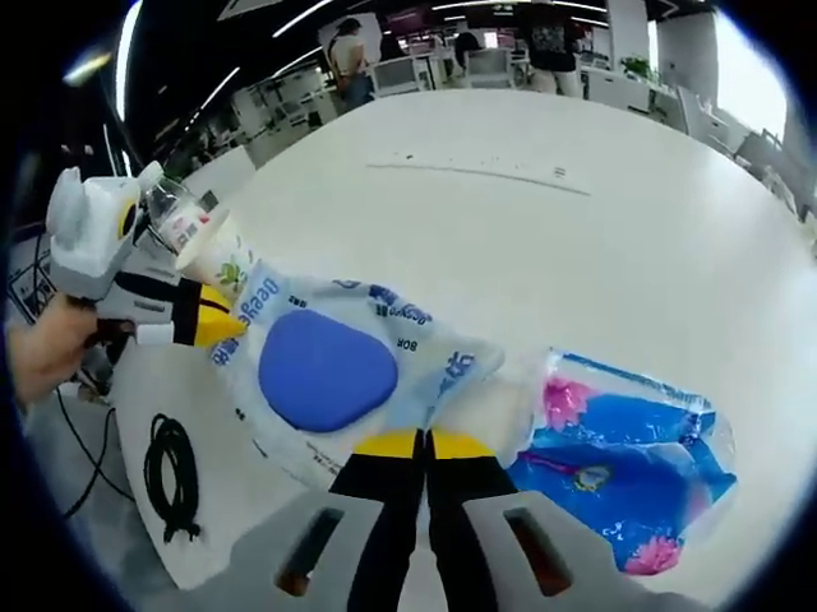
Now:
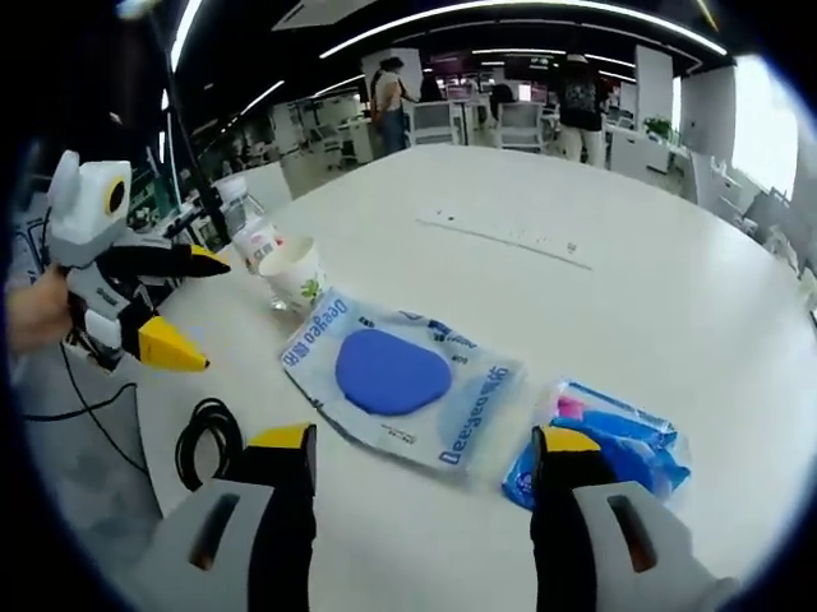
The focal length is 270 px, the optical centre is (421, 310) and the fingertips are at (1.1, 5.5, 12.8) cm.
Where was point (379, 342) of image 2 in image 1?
[309, 327]
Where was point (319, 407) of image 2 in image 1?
[243, 421]
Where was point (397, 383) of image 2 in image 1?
[328, 384]
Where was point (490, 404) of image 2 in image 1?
[449, 409]
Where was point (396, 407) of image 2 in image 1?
[326, 420]
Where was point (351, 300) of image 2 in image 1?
[282, 276]
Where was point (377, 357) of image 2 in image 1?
[304, 348]
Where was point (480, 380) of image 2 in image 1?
[437, 376]
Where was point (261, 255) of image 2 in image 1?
[184, 240]
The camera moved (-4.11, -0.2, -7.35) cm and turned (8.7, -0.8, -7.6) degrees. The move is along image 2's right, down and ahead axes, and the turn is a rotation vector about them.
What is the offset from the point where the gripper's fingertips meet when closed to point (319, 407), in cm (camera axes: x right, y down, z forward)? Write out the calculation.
In image 1: (243, 421)
Lens distortion: too large to triangulate
Depth by eye ≈ 20.3 cm
Right of the camera ≈ -8.4 cm
Down from the camera ≈ 8.0 cm
Offset = (right, down, depth) - fingertips = (-8.4, 8.0, 20.3) - (1.1, 5.5, 12.8) = (-9.5, 2.5, 7.5) cm
Between the fingers? no
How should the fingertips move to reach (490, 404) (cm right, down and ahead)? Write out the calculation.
In image 1: (449, 409)
Lens distortion: small
Corrected for the turn = (449, 409) rotated by (-8.7, 0.8, 7.6) degrees = (438, 462)
Shift in y = 462 - 404 = 58 px
Pixels from centre = 462 - 310 = 152 px
Depth = (focal length × move down - pixels from centre × move ahead) / shift = (270 × (-0.2) - 152 × (-7.35)) / 58 = (-54 - (-1117.2)) / 58 = 1063.2 / 58 = 18.3 cm
Right of the camera ≈ 5.1 cm
Down from the camera ≈ 6.9 cm
Offset = (right, down, depth) - fingertips = (5.1, 6.9, 18.3) - (1.1, 5.5, 12.8) = (4.0, 1.4, 5.5) cm
Between the fingers? no
